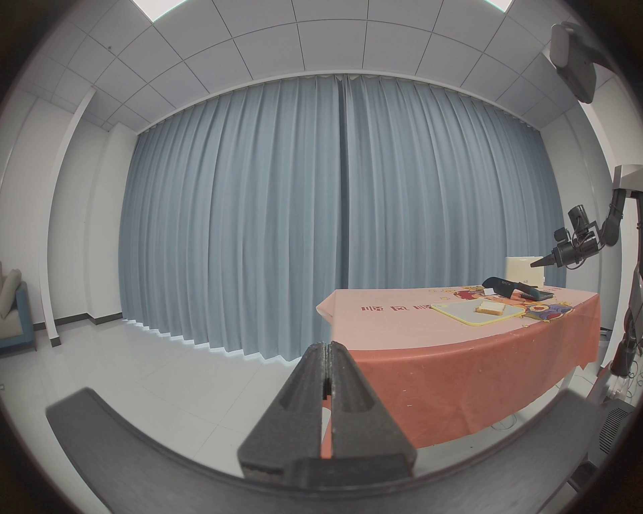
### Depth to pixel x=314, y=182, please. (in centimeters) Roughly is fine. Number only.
129

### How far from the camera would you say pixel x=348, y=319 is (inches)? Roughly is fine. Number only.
16

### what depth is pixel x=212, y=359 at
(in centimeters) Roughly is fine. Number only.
119

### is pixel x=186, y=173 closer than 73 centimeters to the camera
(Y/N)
N

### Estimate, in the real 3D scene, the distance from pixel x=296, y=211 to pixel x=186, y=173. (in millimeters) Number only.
1293

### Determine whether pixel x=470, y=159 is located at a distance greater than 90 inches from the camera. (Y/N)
N

